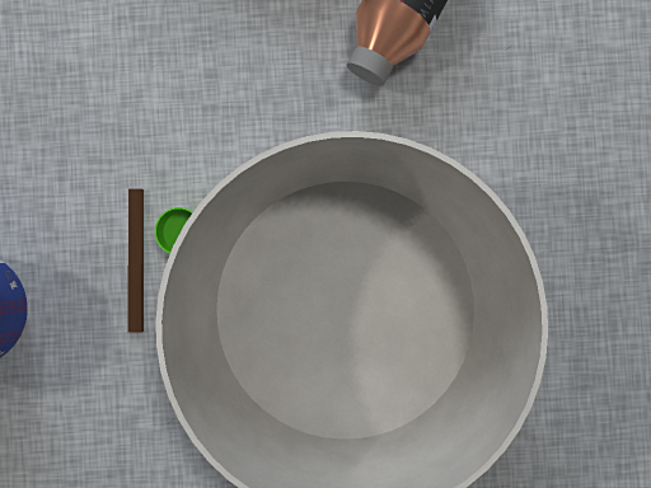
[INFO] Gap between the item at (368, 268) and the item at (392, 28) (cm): 5.9
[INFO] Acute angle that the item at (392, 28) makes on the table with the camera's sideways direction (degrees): 62
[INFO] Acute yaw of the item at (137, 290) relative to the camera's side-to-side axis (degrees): 90
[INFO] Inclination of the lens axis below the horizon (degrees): 89
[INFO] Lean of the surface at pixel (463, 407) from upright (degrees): 8
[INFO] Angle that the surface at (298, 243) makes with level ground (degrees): 0
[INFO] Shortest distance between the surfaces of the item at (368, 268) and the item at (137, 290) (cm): 5.1
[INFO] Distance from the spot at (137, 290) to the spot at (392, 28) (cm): 25.8
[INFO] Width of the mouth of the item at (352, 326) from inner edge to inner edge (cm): 21.0
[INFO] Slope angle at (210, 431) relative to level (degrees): 89
